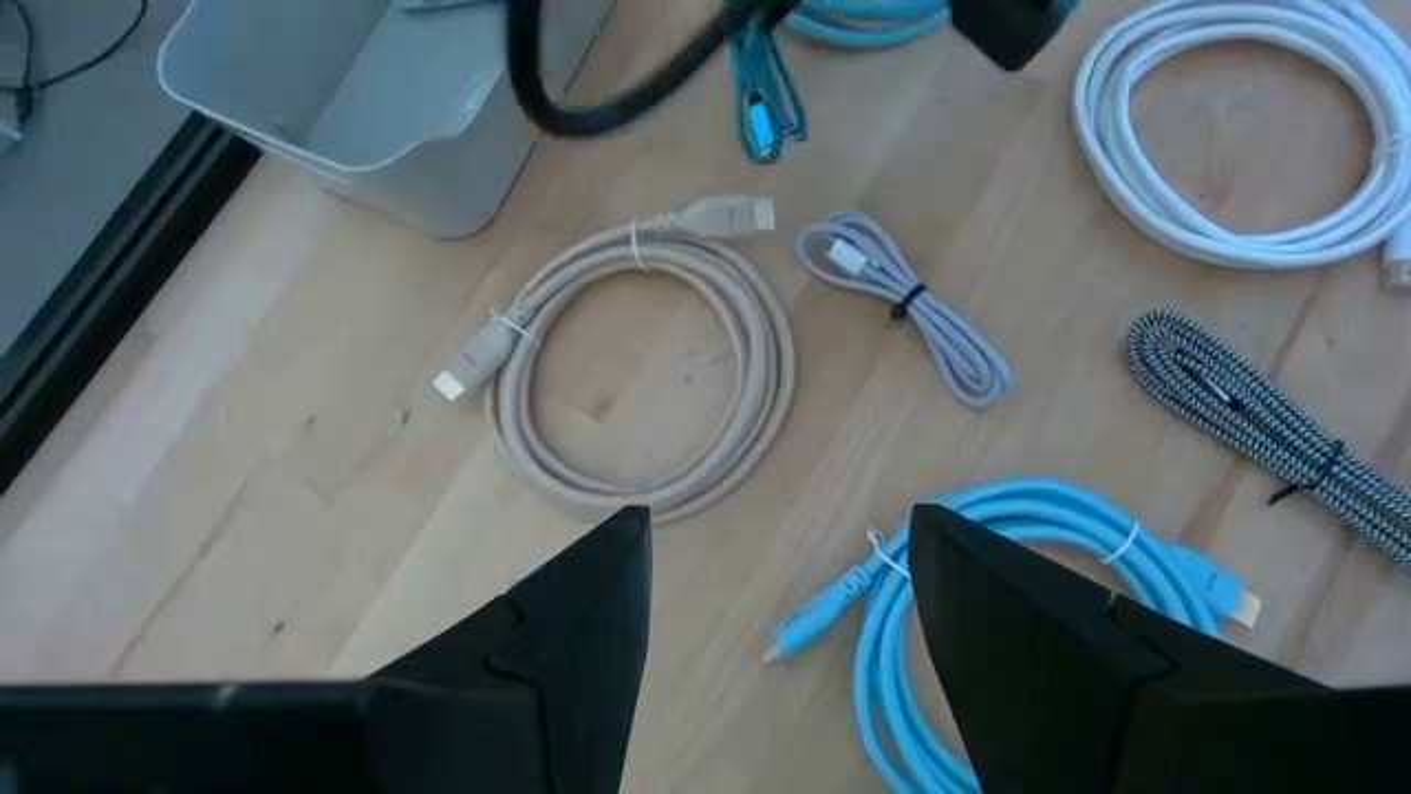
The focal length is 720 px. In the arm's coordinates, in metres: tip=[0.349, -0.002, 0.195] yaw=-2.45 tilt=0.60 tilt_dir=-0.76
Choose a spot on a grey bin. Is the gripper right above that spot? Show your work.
Grey bin: at (360, 87)
Going straight down, the gripper lands at: (777, 567)
Gap right in the image ≈ -0.223 m
Gap up in the image ≈ 0.260 m
Image right, in the arm's axes = (cos(yaw), sin(yaw)) = (cos(-2.45), sin(-2.45)) = (-0.770, -0.638)
Image up, in the arm's axes = (-sin(yaw), cos(yaw)) = (0.638, -0.770)
Move = gap right × image right + gap up × image up = -0.223 × (-0.770, -0.638) + 0.260 × (0.638, -0.770) = (0.338, -0.058) m
Target = tip + move = (0.349, -0.002) + (0.338, -0.058) = (0.687, -0.060) m
Length of the move = √(0.338² + (-0.058)²) = 0.343 m
Lined up (within 0.02 m)? 0.343 ≥ 0.02, so no
